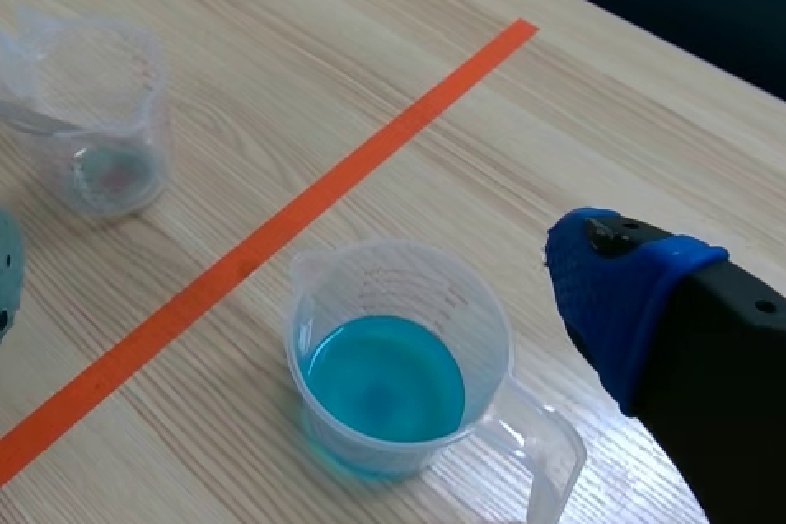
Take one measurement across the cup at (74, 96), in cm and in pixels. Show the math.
True size ≈ 11.0 cm
Edges: (74, 18), (74, 210)
Size in pixels = 210 − 18 = 192 px
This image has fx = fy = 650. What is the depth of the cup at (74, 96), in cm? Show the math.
Depth = focal length × true size / size in pixels = 650 × 11.0 / 192 = 37.2 cm
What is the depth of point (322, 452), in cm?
32.0
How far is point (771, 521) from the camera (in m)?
0.07
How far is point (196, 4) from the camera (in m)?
0.52
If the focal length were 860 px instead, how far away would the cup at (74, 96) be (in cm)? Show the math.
Depth = focal length × true size / size in pixels = 860 × 11.0 / 192 = 49.3 cm
